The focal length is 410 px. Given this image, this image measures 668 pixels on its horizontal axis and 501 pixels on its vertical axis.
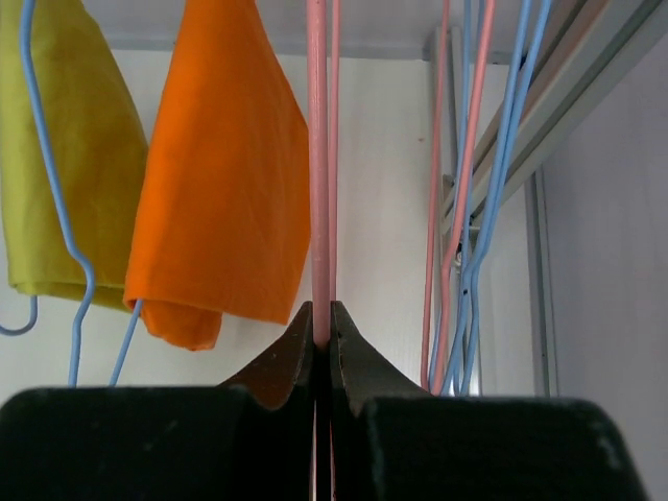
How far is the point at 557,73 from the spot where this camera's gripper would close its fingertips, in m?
0.194

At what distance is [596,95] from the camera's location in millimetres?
238

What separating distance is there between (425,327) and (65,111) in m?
0.429

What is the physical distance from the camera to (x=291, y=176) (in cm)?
43.6

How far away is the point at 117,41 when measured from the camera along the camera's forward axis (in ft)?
2.132

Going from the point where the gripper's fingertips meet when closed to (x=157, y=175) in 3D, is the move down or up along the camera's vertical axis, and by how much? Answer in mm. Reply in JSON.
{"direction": "up", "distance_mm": 70}

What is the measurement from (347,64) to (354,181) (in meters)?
0.198

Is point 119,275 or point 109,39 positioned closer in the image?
point 119,275

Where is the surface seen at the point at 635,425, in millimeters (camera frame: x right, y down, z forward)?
(283, 161, 379)

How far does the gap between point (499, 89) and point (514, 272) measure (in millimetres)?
282

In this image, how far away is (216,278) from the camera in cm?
28.8

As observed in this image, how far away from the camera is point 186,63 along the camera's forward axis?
0.284 meters

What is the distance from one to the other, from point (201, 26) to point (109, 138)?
124mm

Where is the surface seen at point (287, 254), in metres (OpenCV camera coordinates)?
(-0.049, 0.000, 0.433)

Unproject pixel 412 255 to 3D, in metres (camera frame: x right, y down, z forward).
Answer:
(0.104, 0.002, 0.540)

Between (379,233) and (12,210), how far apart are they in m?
0.394

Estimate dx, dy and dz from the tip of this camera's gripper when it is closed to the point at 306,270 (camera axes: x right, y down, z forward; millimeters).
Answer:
(-32, 2, 388)

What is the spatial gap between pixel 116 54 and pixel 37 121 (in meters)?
0.447

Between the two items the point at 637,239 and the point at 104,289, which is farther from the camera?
the point at 637,239

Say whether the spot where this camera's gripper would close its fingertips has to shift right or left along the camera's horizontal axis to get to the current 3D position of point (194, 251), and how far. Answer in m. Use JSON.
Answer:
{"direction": "left", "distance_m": 0.087}

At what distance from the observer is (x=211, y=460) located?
3.0 cm

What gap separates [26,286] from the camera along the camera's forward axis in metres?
0.263

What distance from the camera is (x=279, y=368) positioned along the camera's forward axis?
8.6 centimetres

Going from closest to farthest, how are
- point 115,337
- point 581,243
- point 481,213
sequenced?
point 481,213, point 581,243, point 115,337

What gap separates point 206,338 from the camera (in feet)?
1.110

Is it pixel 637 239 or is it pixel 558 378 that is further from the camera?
pixel 558 378

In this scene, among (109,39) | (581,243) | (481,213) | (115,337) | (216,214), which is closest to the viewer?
(216,214)
